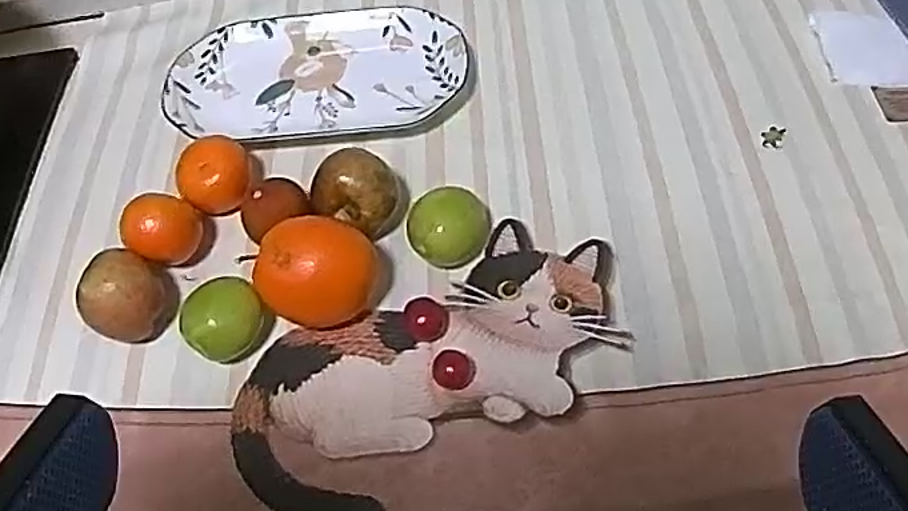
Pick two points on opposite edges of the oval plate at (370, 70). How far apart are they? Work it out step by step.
True span ≈ 27.9 cm
Opposite edges: (162, 92), (470, 61)
Span in pixels = √((470 − 162)² + (92 − 61)²) = 310 px
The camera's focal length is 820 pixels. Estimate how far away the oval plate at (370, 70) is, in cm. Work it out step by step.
Depth = focal length × true span / span in pixels = 820 × 27.9 / 310 = 73.8 cm
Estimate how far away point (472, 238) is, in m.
0.588
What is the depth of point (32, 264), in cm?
61.7
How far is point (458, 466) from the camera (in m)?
0.495
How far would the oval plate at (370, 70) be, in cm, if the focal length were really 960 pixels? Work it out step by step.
Depth = focal length × true span / span in pixels = 960 × 27.9 / 310 = 86.4 cm
